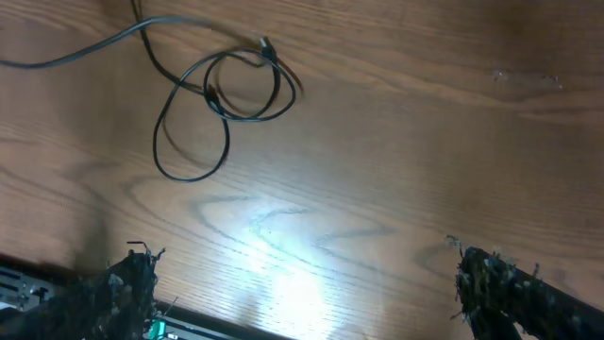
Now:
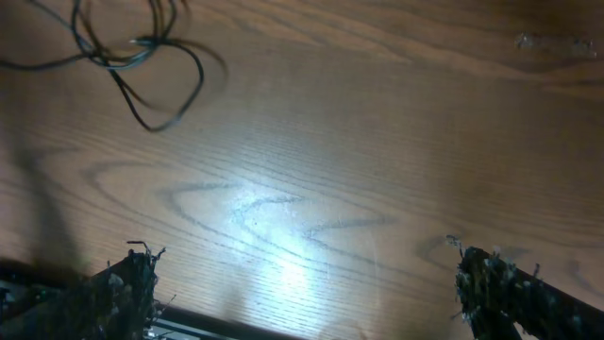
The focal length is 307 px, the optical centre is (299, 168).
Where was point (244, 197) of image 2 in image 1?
[261, 209]
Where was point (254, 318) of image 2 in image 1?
[266, 323]
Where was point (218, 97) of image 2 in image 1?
[241, 121]
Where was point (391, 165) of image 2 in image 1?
[390, 181]
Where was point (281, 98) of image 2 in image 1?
[295, 122]
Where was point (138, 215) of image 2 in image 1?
[166, 224]
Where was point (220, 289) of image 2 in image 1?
[235, 294]
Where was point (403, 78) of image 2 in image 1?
[398, 106]
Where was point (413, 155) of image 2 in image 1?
[409, 172]
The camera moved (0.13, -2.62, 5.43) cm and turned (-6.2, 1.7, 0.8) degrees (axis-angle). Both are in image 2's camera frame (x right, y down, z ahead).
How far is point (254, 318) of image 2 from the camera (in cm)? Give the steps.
Same point in image 1: (266, 323)
Lens distortion: small
With the camera's turn undone = (266, 323) rotated by (6.2, -1.7, -0.8) degrees = (260, 284)
Shift in y = 284 − 318 = -34 px
Pixels from centre = 284 − 168 = 116 px
Depth = (focal length × move down − pixels from centre × move ahead) ÷ shift = (307 × (-2.62) − 116 × 5.43) ÷ (-34) = (-804.34 − 629.88) ÷ (-34) = -1434.22 ÷ (-34) = 42.2 cm
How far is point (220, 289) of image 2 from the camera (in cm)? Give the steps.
Same point in image 1: (235, 294)
Lens distortion: small
With the camera's turn undone = (235, 294) rotated by (6.2, -1.7, -0.8) degrees = (229, 258)
Shift in y = 258 − 289 = -31 px
Pixels from centre = 258 − 168 = 90 px
Depth = (focal length × move down − pixels from centre × move ahead) ÷ shift = (307 × (-2.62) − 90 × 5.43) ÷ (-31) = (-804.34 − 488.7) ÷ (-31) = -1293.04 ÷ (-31) = 41.7 cm
